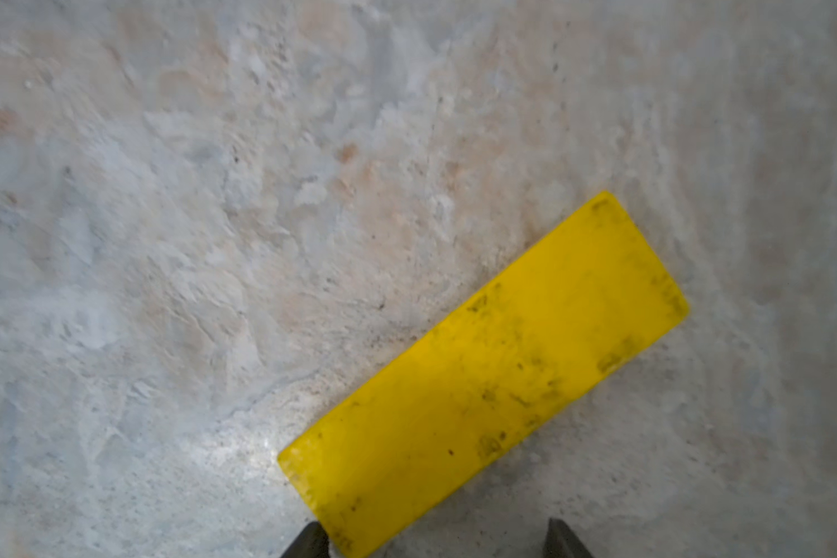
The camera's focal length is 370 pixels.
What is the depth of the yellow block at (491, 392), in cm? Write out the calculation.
Real size ≈ 3.0 cm
Opposite edges: (439, 323), (524, 436)
Apparent size = √((524 - 439)² + (436 - 323)²) = 141 px
Distance from the camera = focal length × real size / apparent size = 370 × 3.0 / 141 = 7.9 cm
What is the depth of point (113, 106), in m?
0.097
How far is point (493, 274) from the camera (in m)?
0.094
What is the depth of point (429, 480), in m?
0.083
